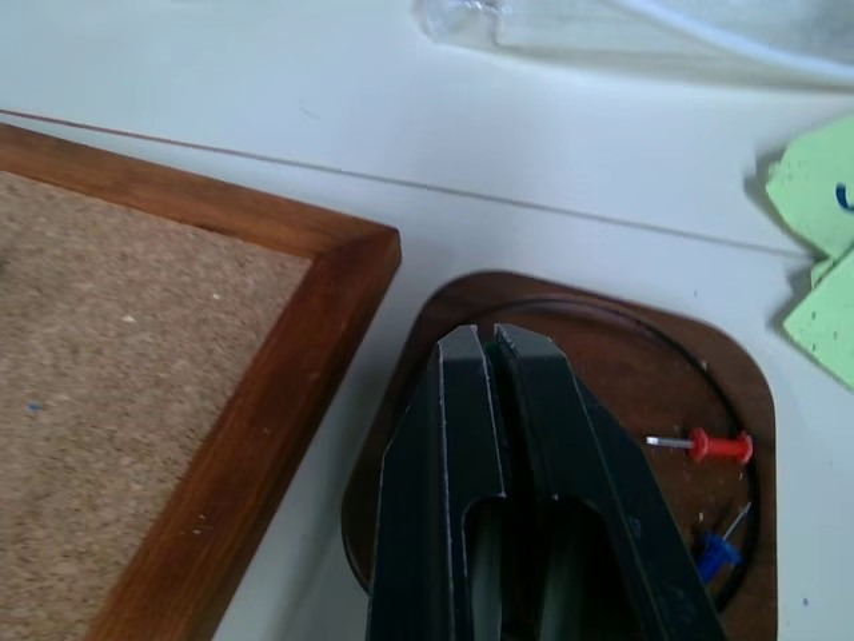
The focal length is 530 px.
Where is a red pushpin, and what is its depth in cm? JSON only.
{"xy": [701, 446], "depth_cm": 12.6}
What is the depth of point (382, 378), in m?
0.142
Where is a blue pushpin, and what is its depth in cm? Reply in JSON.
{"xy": [718, 553], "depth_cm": 11.4}
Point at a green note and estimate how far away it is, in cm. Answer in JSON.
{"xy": [819, 326], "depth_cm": 15.3}
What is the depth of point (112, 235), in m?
0.161
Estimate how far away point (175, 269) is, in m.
0.154
